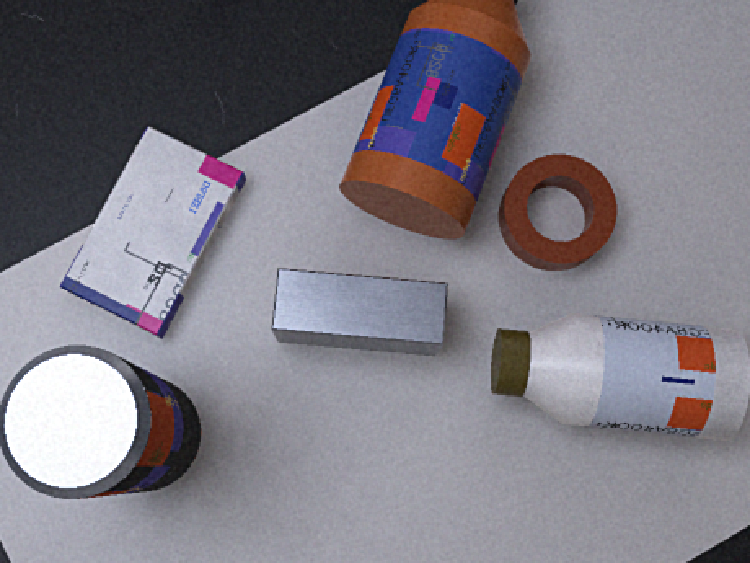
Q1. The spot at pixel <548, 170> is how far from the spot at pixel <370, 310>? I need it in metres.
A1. 0.11

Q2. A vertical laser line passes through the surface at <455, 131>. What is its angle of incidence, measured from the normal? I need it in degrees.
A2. 20

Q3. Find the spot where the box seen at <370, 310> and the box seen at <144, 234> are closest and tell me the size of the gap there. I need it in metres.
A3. 0.04

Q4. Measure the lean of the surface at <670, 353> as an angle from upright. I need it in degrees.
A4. 71

